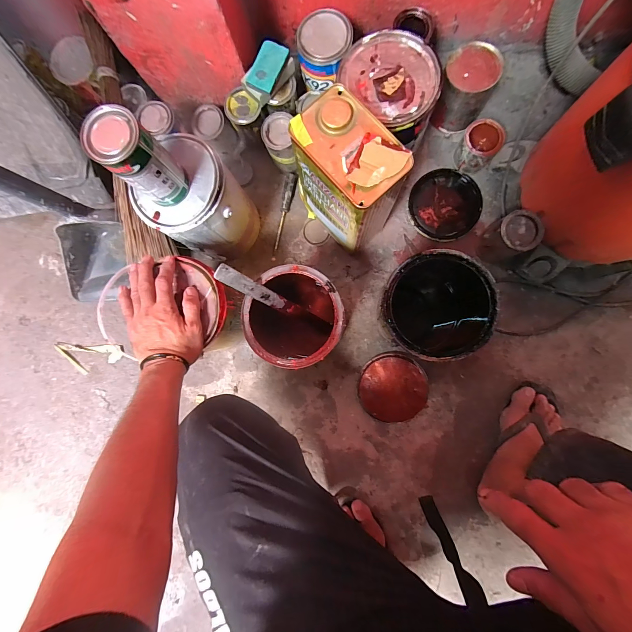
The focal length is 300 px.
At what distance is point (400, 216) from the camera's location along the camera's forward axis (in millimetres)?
648

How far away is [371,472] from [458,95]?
2.482ft

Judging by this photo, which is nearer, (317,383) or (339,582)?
(339,582)

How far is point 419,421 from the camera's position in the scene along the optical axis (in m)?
0.623

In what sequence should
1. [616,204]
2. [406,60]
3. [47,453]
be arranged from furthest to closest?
[47,453] → [406,60] → [616,204]

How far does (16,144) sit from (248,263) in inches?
17.83

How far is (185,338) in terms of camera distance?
436mm

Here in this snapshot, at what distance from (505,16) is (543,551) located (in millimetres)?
812

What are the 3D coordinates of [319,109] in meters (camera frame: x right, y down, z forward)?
(0.005, -0.289, 0.416)

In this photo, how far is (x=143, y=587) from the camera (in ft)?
0.649

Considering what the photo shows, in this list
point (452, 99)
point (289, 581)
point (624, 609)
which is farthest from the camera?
point (452, 99)

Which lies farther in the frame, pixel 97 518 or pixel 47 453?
pixel 47 453

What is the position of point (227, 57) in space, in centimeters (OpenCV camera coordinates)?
(-15.4, -44.9, 51.7)

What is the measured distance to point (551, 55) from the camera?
0.532m

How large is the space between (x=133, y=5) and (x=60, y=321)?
0.636m

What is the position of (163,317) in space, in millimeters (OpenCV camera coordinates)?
(-222, 2, 434)

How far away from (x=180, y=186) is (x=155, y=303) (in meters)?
0.185

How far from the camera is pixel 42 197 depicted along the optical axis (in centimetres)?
46.8

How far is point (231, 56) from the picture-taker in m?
0.513

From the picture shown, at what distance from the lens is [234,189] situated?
52.6 cm

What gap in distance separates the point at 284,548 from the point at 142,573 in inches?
7.74

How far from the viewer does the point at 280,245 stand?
672 mm

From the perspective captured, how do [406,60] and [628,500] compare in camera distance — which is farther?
[406,60]
